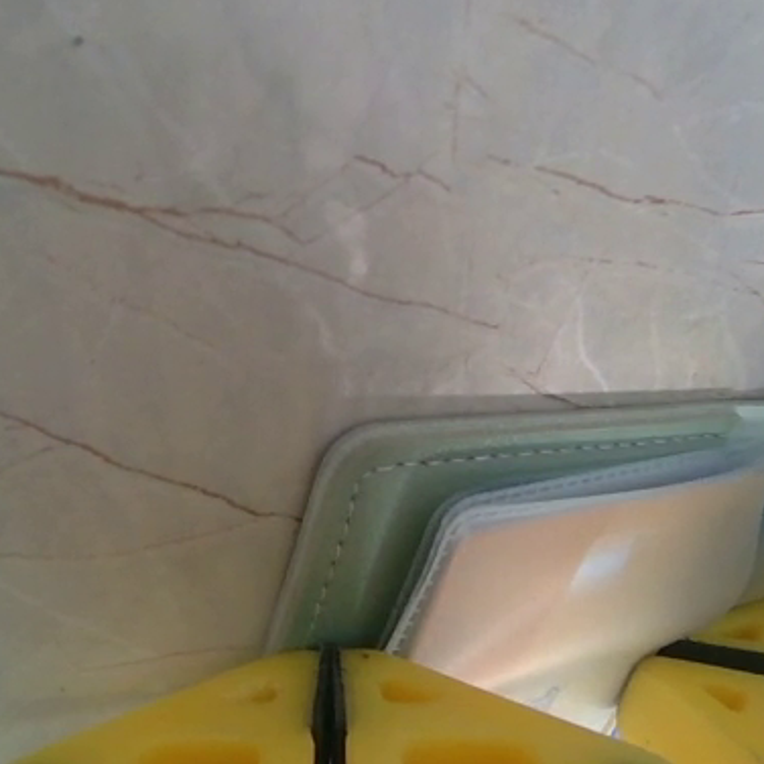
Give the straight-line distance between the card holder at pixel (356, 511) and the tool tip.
26 millimetres.
